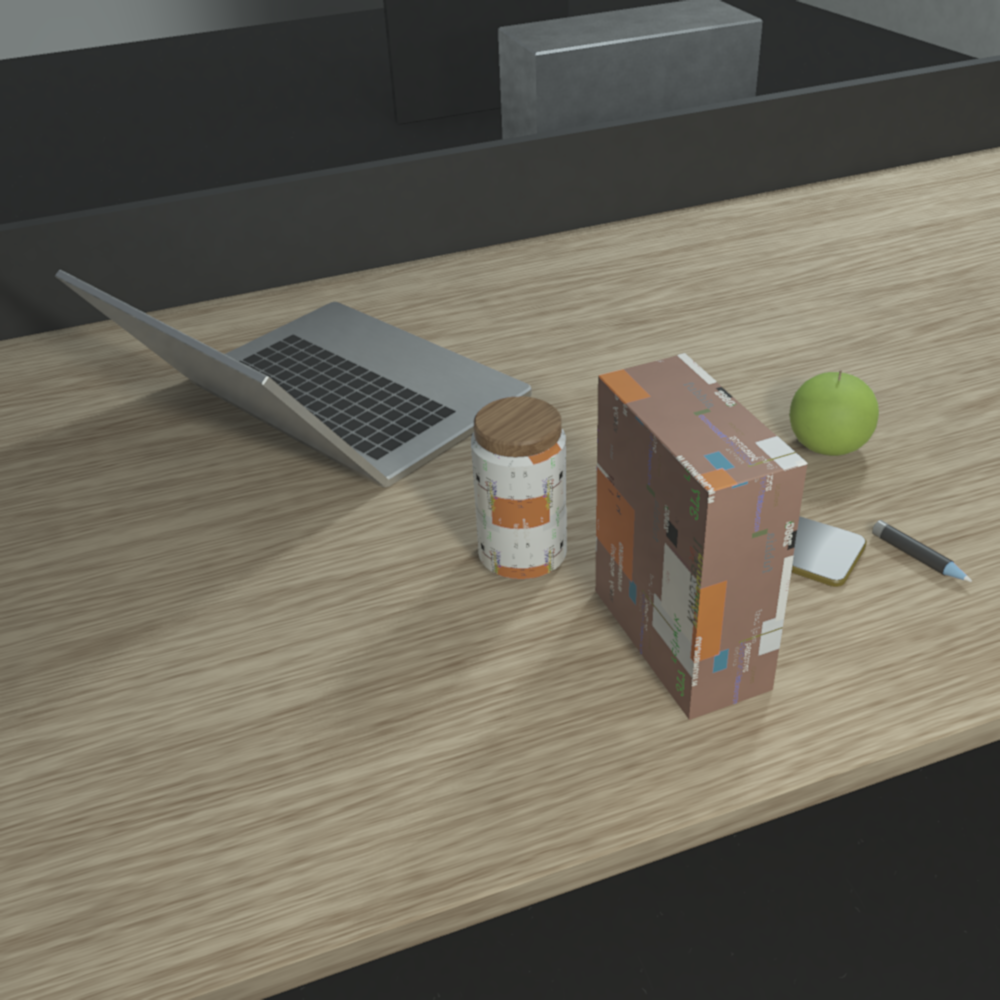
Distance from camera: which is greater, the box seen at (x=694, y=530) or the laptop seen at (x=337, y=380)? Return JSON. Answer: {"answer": "laptop"}
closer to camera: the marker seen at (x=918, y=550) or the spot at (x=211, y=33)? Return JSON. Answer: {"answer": "marker seen at (x=918, y=550)"}
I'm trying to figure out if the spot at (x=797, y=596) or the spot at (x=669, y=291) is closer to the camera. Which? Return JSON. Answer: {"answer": "spot at (x=797, y=596)"}
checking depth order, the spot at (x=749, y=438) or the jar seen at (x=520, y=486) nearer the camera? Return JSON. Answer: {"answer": "spot at (x=749, y=438)"}
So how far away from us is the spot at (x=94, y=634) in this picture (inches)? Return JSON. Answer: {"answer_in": 36.7}
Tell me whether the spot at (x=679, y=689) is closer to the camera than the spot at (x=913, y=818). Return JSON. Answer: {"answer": true}
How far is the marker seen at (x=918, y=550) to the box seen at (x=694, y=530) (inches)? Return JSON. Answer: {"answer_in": 12.4}
